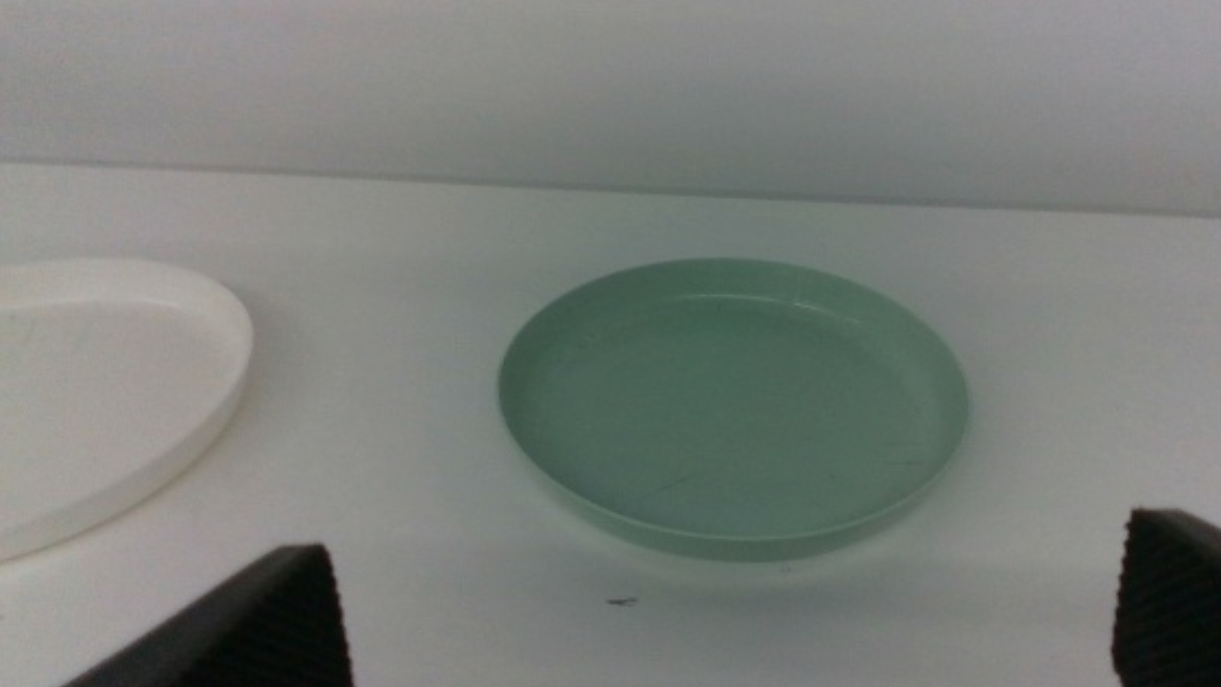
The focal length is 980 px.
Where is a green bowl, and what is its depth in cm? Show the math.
Location: (733, 400)
Edges: (502, 410), (966, 410)
Apparent size = 966 - 502 = 464 px
Actual size ≈ 19.0 cm
Depth = focal length · actual size / apparent size = 980 · 19.0 / 464 = 40.1 cm
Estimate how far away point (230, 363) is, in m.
0.420
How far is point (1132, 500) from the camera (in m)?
0.378
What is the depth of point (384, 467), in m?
0.374
